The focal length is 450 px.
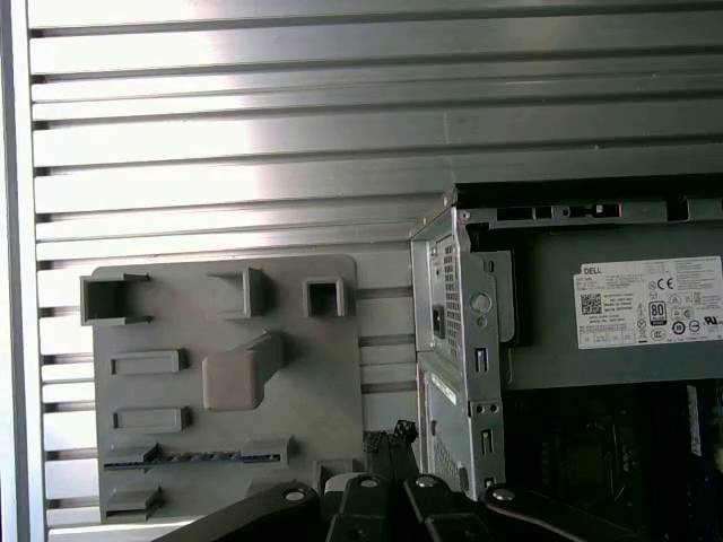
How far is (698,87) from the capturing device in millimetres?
390

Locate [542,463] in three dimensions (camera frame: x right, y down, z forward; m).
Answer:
(0.147, 0.149, 0.356)

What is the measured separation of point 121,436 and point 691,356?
0.40 m

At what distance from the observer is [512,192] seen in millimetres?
211

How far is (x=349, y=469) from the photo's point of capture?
36.2cm

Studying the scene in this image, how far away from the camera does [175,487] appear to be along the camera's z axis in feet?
1.19

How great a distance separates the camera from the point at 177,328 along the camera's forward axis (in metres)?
0.37

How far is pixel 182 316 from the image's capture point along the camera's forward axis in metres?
0.37

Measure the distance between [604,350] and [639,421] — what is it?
195 mm

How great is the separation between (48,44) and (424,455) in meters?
0.47

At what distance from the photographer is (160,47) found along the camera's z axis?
38.2cm

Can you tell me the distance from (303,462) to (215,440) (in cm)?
7.4

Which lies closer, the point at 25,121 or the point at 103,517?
the point at 103,517

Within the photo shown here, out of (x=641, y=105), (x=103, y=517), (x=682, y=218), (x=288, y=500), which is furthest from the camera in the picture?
(x=641, y=105)

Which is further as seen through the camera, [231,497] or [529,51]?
[529,51]

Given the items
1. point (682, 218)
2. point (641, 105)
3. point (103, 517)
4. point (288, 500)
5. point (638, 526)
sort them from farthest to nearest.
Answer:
point (641, 105)
point (638, 526)
point (103, 517)
point (682, 218)
point (288, 500)

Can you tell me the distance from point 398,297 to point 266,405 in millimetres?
142

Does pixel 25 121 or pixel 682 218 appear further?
pixel 25 121

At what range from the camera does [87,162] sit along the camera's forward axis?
37.9cm

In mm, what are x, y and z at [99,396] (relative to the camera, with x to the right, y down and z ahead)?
(-213, 98, 364)

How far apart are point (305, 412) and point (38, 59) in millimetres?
379

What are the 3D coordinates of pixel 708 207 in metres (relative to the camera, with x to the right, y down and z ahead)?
(0.171, -0.034, 0.216)

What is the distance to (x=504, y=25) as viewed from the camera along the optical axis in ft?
1.27
